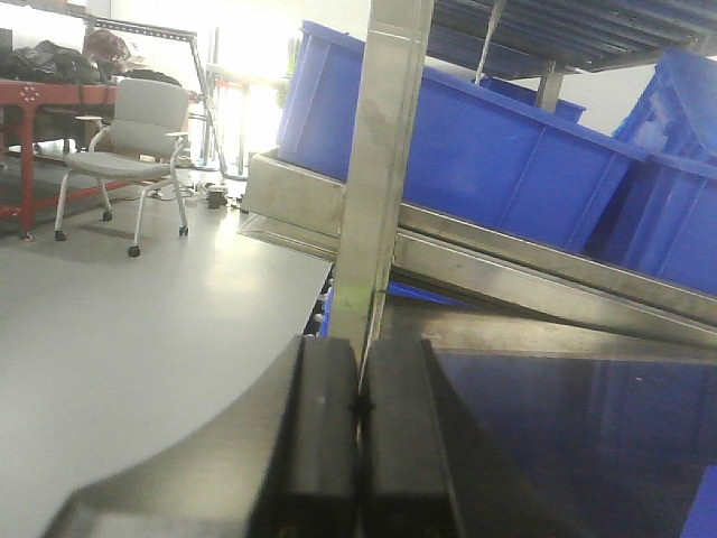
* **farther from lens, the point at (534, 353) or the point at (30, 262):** the point at (30, 262)
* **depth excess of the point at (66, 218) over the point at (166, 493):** 263 cm
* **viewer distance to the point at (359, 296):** 64 cm
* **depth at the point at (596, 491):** 35 cm
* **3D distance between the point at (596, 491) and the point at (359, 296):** 33 cm
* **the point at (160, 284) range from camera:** 222 cm
